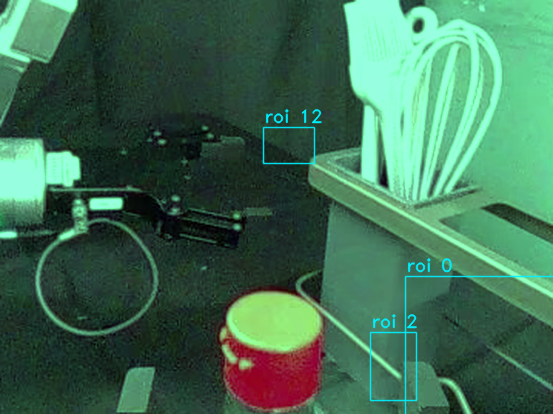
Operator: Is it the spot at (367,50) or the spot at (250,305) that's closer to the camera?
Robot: The spot at (250,305).
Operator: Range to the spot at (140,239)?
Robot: It's about 543 millimetres away.
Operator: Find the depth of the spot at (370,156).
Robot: 331 millimetres or so.
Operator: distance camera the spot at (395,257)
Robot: It's roughly 304 millimetres from the lens.
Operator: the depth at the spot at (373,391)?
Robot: The depth is 339 millimetres.
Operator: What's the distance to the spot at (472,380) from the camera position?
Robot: About 434 millimetres.
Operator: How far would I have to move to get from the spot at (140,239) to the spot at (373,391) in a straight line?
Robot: Close to 277 millimetres.
